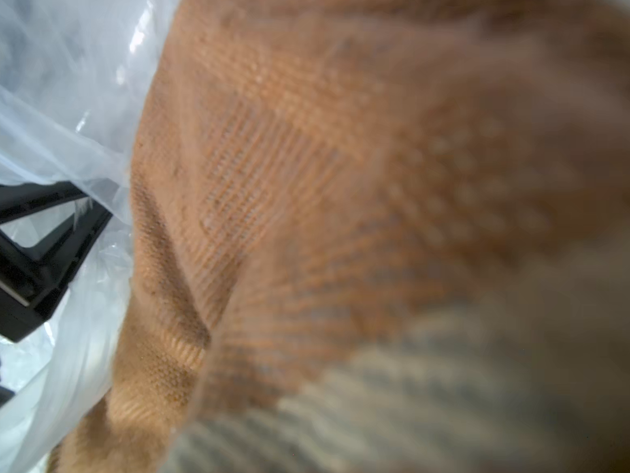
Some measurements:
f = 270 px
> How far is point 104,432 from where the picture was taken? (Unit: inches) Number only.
3.7
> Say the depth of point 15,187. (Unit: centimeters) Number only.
11.0
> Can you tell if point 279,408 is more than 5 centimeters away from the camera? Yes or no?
Yes.
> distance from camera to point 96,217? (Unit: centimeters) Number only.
12.5
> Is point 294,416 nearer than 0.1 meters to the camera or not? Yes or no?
Yes.
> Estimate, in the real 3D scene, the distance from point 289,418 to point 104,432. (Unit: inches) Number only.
3.5
